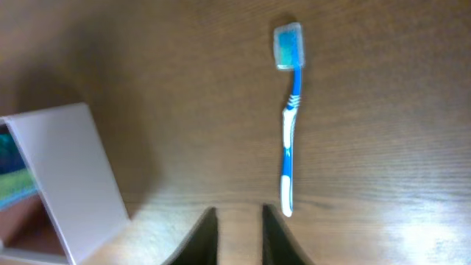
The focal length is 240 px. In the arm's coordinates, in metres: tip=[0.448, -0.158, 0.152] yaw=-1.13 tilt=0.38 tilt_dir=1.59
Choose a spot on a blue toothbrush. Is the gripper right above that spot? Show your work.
Blue toothbrush: pixel (288, 48)
Spot straight below the gripper: (288, 126)
Error right in the image ~ -0.003 m
Error up in the image ~ 0.072 m
Image right, in the arm's axes = (cos(yaw), sin(yaw)) = (cos(-1.13), sin(-1.13)) = (0.427, -0.904)
Image up, in the arm's axes = (-sin(yaw), cos(yaw)) = (0.904, 0.427)
Move = error right * image right + error up * image up = -0.003 * (0.427, -0.904) + 0.072 * (0.904, 0.427) = (0.064, 0.033) m
Target = tip + move = (0.448, -0.158) + (0.064, 0.033) = (0.512, -0.125) m
Length of the move = sqrt(0.064**2 + 0.033**2) = 0.072 m
Lined up (within 0.02 m)? 0.072 >= 0.02, so no
